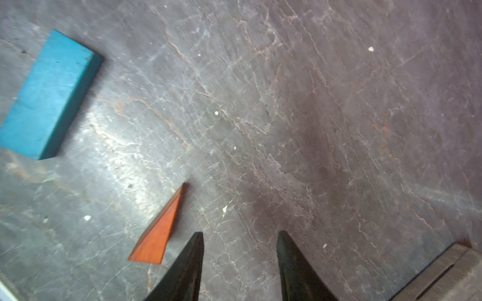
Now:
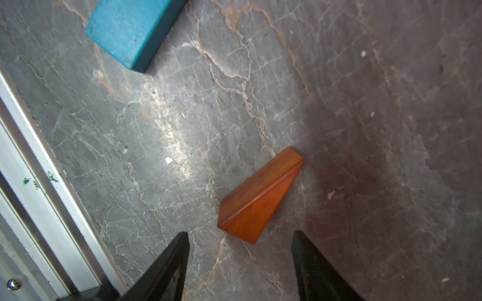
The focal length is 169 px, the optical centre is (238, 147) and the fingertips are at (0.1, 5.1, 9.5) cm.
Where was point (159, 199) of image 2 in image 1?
[84, 253]
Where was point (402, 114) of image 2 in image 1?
[254, 144]
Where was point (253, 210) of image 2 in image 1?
[152, 238]
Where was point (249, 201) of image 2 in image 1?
[149, 233]
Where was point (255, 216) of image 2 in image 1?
[155, 242]
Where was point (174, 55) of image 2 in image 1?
[78, 140]
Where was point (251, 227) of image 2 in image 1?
[154, 252]
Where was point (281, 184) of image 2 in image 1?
[169, 212]
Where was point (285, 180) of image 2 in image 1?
[172, 208]
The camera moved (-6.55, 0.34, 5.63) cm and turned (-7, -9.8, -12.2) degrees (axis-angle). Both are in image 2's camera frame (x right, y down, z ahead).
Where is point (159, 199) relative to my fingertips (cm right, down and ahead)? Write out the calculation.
Match in image 1: (84, 253)
Lens distortion: small
With the camera's turn undone = (84, 253) rotated by (7, 9.8, 12.2) degrees = (123, 190)
Shift in x = 123 − 159 = -36 px
Pixels from centre = 123 − 238 = -115 px
Depth = (focal length × move right − pixels from centre × move ahead) / shift = (169 × (-6.55) − (-115) × 5.63) / (-36) = (-1106.95 − (-647.45)) / (-36) = -459.5 / (-36) = 12.8 cm
Right of the camera ≈ -6.0 cm
Down from the camera ≈ 3.7 cm
Offset = (right, down, depth) − fingertips = (-6.0, 3.7, 12.8) − (0.1, 5.1, 9.5) = (-6.1, -1.4, 3.3) cm
Between the fingers? no
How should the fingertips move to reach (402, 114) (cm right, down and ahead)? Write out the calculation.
Match in image 1: (254, 144)
Lens distortion: small
With the camera's turn undone = (254, 144) rotated by (7, 9.8, 12.2) degrees = (287, 130)
Shift in x = 287 − 402 = -115 px
Pixels from centre = 287 − 238 = 49 px
Depth = (focal length × move right − pixels from centre × move ahead) / shift = (169 × (-6.55) − 49 × 5.63) / (-115) = (-1106.95 − 275.87) / (-115) = -1382.82 / (-115) = 12.0 cm
Right of the camera ≈ 11.7 cm
Down from the camera ≈ -2.2 cm
Offset = (right, down, depth) − fingertips = (11.7, -2.2, 12.0) − (0.1, 5.1, 9.5) = (11.6, -7.3, 2.5) cm
Between the fingers? no
